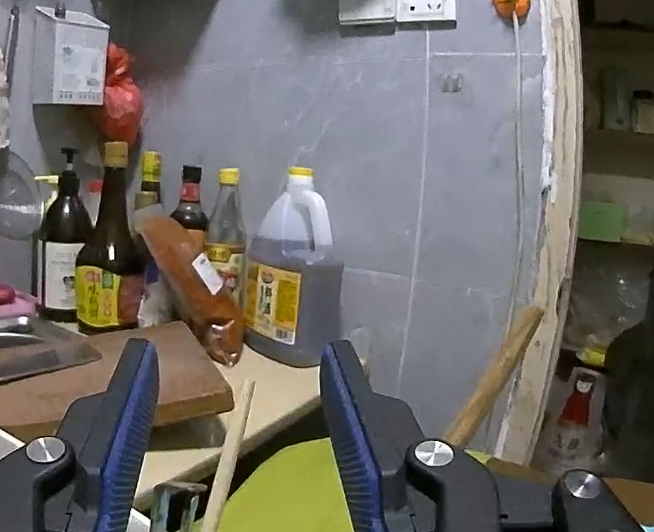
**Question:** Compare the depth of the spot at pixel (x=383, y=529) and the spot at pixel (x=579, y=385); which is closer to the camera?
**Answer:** The spot at pixel (x=383, y=529).

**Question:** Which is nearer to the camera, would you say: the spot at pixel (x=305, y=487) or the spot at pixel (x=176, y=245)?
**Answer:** The spot at pixel (x=305, y=487).

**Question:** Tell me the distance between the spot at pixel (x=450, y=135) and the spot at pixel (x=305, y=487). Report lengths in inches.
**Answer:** 18.2 inches.

